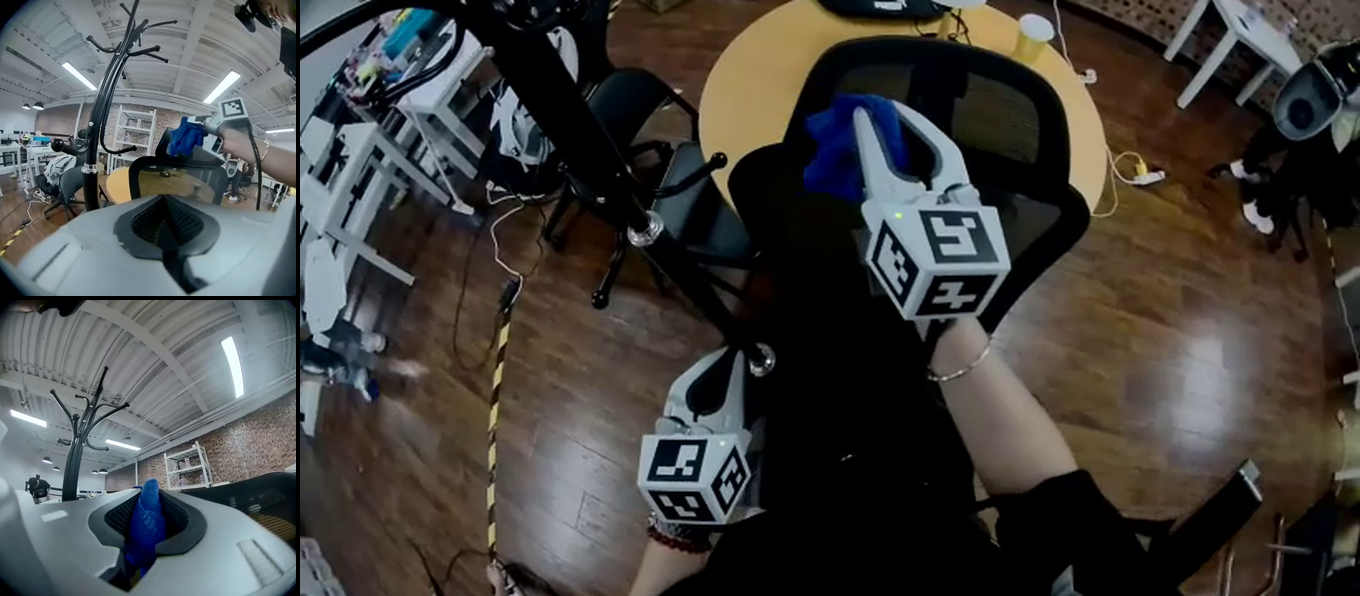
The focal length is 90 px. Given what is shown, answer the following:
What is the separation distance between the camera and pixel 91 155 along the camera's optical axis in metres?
0.224

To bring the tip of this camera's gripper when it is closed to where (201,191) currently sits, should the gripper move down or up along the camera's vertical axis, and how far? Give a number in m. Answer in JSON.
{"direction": "down", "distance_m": 0.153}

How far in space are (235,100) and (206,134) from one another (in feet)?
0.395

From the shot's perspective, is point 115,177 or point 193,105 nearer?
point 115,177

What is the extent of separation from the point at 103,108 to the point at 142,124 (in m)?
2.713

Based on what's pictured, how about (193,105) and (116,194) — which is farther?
(193,105)

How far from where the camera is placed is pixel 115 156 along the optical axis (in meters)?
2.402

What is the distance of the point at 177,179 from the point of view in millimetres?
350

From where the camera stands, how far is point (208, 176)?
1.176ft

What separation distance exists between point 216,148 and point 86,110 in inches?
168.47

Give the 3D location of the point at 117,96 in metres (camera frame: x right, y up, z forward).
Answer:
(-1.152, 1.890, 2.940)

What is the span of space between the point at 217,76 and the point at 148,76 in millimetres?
1827

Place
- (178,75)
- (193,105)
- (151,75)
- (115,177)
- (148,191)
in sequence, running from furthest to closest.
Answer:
(193,105) > (151,75) > (178,75) > (115,177) > (148,191)

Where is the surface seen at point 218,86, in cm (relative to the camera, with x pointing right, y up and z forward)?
(125.6, 118.1, 110.1)

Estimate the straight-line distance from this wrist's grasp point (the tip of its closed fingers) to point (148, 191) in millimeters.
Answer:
256

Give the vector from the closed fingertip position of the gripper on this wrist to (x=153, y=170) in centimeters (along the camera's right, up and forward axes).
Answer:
(0.0, -3.4, 24.1)

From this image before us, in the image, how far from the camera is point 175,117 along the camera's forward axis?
9.008ft

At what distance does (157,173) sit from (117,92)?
3152 millimetres

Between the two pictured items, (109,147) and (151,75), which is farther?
(109,147)

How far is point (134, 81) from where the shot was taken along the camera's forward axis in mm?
2491

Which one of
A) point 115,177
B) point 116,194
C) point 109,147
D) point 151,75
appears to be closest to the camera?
point 116,194

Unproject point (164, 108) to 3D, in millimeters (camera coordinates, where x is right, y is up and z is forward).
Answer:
(550, 1326, 2776)

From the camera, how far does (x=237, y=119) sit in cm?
12.8

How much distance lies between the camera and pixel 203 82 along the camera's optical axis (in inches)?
67.24

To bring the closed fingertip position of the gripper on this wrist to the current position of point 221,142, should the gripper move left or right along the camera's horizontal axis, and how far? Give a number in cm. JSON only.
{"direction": "right", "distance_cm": 15.8}

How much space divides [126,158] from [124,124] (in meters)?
1.185

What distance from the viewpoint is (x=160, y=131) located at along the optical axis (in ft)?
9.300
